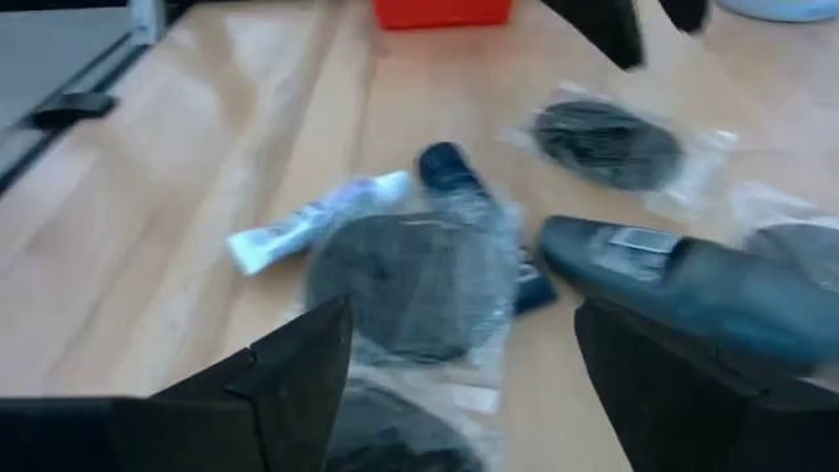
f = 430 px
**Pretend the robot grabs the round packet at (408, 281) and brings it to the bottle at (695, 289). Does the gripper carry it left or right in the frame? Format: JSON**
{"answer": "right"}

**Is it true that the tube at (316, 223) is more than 5 cm off the gripper's pointing axis? Format: JSON**
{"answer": true}

